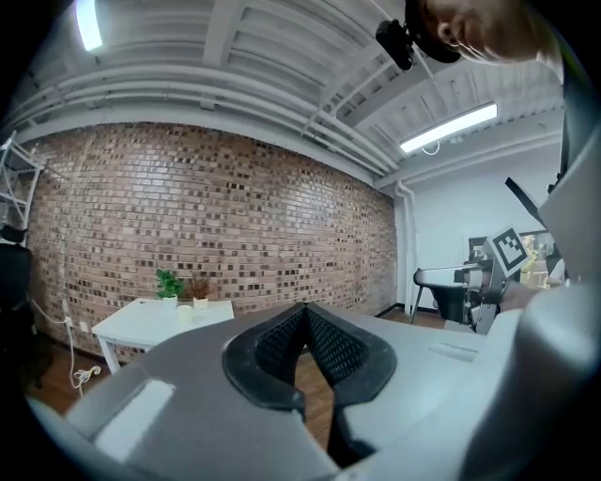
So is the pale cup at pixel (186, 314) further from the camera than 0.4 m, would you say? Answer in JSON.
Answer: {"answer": true}
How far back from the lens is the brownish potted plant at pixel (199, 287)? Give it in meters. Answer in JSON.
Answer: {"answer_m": 0.808}
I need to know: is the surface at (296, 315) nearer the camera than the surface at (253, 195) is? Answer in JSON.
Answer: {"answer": true}
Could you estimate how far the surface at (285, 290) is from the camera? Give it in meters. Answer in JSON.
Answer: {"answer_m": 1.342}
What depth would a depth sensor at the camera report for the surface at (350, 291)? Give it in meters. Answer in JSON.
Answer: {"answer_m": 1.791}
